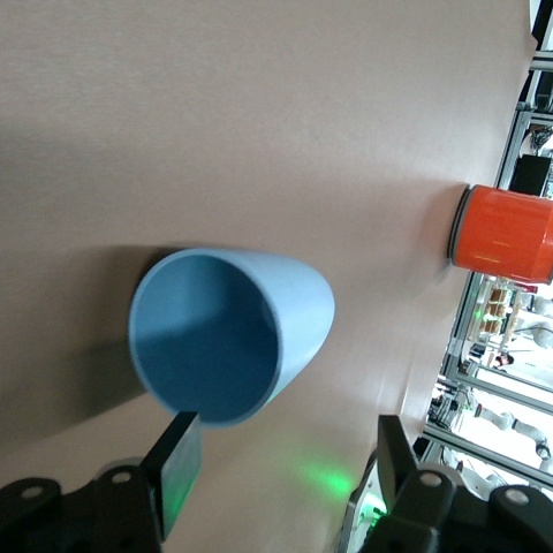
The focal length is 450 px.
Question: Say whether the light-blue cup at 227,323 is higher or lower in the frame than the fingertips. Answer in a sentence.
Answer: In the frame, the light-blue cup at 227,323 appears higher than the fingertips.

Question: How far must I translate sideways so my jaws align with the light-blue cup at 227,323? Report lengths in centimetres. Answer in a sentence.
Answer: Lining my fingers up with the light-blue cup at 227,323 takes a sideways move of 4.2 cm to the left.

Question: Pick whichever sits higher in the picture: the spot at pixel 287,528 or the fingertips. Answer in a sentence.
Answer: In the picture, the fingertips appear higher than the spot at pixel 287,528.

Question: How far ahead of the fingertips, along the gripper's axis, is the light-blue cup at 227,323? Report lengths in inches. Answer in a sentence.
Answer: The approach-axis offset between the TCP and the light-blue cup at 227,323 is 4.0 in.

